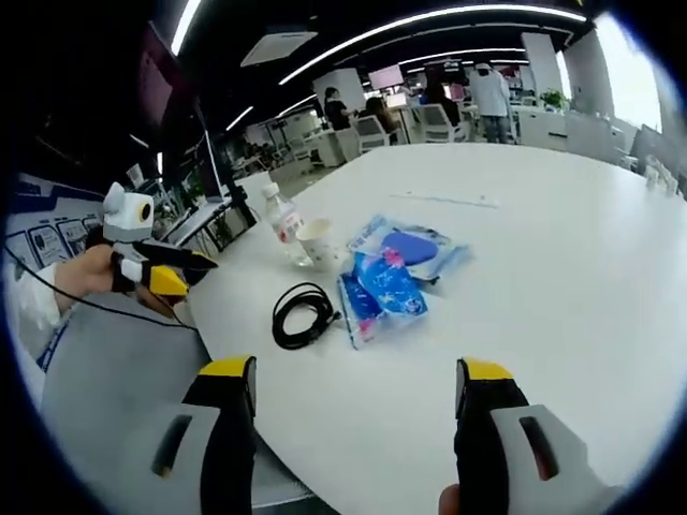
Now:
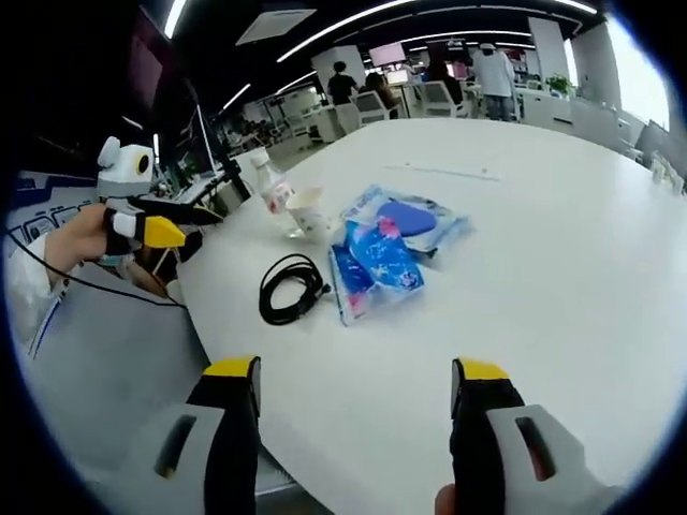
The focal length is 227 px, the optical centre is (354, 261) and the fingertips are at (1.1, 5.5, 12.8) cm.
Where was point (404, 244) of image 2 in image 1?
[408, 273]
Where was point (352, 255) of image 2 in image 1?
[360, 285]
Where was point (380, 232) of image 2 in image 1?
[386, 262]
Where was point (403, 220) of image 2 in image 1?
[406, 249]
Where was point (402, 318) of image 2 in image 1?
[408, 341]
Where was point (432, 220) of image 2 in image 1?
[433, 249]
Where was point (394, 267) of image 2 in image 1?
[400, 295]
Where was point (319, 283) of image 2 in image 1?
[330, 311]
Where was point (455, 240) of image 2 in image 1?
[456, 268]
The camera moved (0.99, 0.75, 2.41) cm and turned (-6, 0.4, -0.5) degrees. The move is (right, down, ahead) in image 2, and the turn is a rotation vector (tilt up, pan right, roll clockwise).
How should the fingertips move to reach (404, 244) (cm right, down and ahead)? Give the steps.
Match in image 1: (408, 273)
Lens distortion: small
Without the rotation = (408, 273) rotated by (6, -0.4, 0.5) degrees = (406, 250)
Shift in y = 250 - 244 = 6 px, too small to triangulate
Depth: about 29.3 cm
Right of the camera = (x - centre x) * depth / focal length = (404 - 354) * 29.3 / 227 = 6.5 cm
Down from the camera = (y - centre y) * depth / focal length = (244 - 261) * 29.3 / 227 = -2.2 cm
Offset = (right, down, depth) - fingertips = (6.5, -2.2, 29.3) - (1.1, 5.5, 12.8) = (5.4, -7.7, 16.5) cm
Between the fingers? no
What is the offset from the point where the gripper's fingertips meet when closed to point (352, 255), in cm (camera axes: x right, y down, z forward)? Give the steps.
Match in image 1: (360, 285)
Lens distortion: small
Without the rotation = (360, 285) rotated by (6, -0.4, 0.5) degrees = (358, 261)
Shift in x = 358 - 352 = 6 px, too small to triangulate
Depth: about 31.5 cm
Right of the camera = (x - centre x) * depth / focal length = (352 - 354) * 31.5 / 227 = -0.3 cm
Down from the camera = (y - centre y) * depth / focal length = (255 - 261) * 31.5 / 227 = -0.8 cm
Offset = (right, down, depth) - fingertips = (-0.3, -0.8, 31.5) - (1.1, 5.5, 12.8) = (-1.4, -6.3, 18.7) cm
Between the fingers? no
